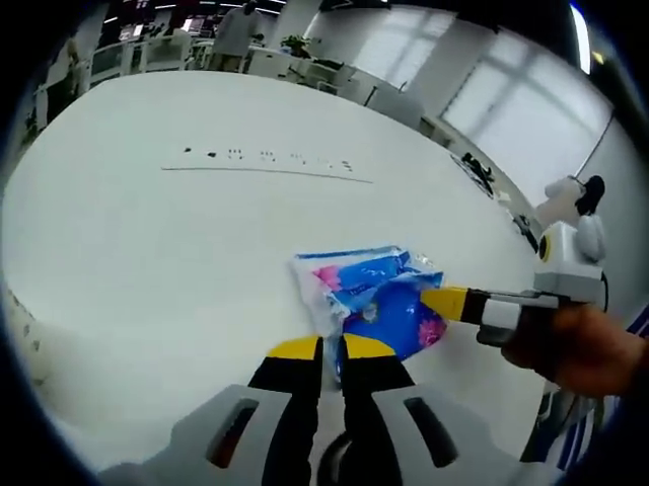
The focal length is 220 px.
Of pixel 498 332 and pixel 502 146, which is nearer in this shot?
pixel 498 332

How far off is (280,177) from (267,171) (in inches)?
0.72

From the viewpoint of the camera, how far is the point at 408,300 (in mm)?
165

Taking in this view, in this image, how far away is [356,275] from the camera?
166mm

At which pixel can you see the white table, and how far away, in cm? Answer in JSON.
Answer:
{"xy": [151, 234], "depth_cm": 13.0}

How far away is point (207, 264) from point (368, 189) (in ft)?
0.801

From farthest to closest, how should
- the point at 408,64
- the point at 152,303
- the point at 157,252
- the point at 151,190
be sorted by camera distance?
the point at 408,64
the point at 151,190
the point at 157,252
the point at 152,303

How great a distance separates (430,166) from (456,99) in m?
2.341

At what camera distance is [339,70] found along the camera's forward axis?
7.777ft

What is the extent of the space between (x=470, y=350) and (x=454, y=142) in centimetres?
261.8

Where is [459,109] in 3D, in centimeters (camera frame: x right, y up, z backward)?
(155.8, 160.7, -190.1)

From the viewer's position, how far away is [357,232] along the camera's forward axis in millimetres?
239

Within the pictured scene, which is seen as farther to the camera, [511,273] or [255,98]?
[511,273]

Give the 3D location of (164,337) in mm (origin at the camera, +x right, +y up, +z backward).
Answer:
(-108, -62, -97)

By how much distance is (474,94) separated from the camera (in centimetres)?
168.1

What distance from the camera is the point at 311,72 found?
7.824ft

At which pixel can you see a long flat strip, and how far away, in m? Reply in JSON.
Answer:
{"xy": [264, 161], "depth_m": 0.247}

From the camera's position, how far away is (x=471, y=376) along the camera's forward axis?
0.176 meters

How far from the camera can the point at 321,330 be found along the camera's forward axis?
0.452 ft
